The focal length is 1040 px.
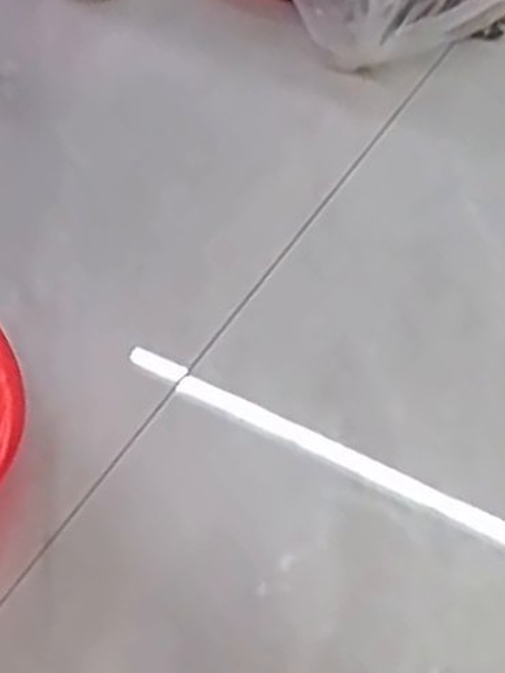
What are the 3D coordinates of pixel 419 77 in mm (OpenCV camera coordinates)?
(115, -181, 745)

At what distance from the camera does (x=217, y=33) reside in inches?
29.40

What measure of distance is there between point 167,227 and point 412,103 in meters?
0.213

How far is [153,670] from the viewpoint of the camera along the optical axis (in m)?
0.450

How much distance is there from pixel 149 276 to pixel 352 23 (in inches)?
9.85

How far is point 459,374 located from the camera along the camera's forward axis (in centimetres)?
56.5

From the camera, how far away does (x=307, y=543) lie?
49.1 cm

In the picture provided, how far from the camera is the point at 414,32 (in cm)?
74.9

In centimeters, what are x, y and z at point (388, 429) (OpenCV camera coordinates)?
(6.7, 4.7, 53.9)

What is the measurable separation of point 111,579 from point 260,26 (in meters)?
0.445

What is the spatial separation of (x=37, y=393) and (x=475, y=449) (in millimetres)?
226

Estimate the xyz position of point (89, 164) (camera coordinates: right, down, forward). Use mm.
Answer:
(-102, -108, 647)

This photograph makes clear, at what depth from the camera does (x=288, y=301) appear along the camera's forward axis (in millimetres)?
595

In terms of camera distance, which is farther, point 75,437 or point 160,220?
point 160,220

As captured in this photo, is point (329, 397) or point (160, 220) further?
point (160, 220)

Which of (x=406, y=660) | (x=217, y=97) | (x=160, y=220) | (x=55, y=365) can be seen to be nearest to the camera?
(x=406, y=660)

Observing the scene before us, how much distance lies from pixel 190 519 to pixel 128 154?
0.258m

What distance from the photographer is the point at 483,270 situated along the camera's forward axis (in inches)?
24.23

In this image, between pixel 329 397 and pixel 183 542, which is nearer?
pixel 183 542

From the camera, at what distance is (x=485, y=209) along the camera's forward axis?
65.5cm

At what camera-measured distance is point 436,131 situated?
28.01 inches

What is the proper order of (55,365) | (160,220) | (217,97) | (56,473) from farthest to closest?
(217,97) > (160,220) > (55,365) > (56,473)

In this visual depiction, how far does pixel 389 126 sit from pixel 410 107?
2.6 cm
